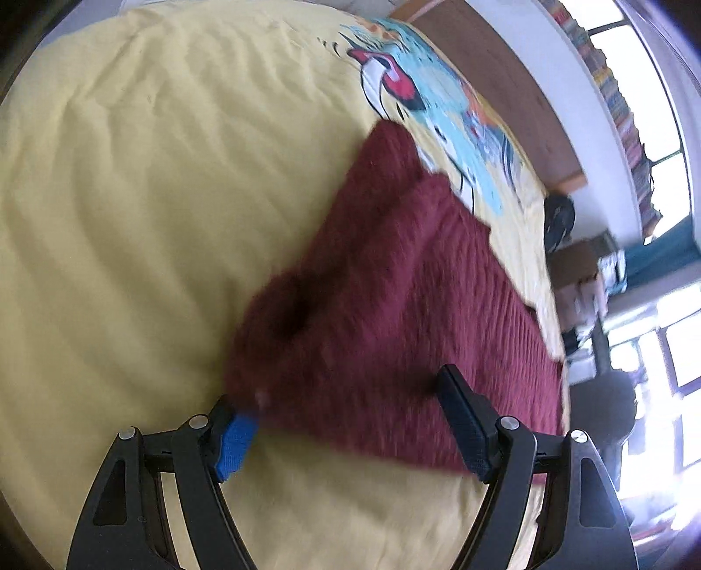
Which is farther away in this picture, the point at (505,419) or the point at (336,71)?
Answer:
the point at (336,71)
Which is farther away in this picture, the point at (274,71) or the point at (150,190)?
Answer:
the point at (274,71)
Which is farther away in this picture, the point at (383,388) or the point at (305,87)?
Answer:
the point at (305,87)
Compute the norm of the vector from the point at (336,71) to the point at (505,419).
Answer:
38.7 cm
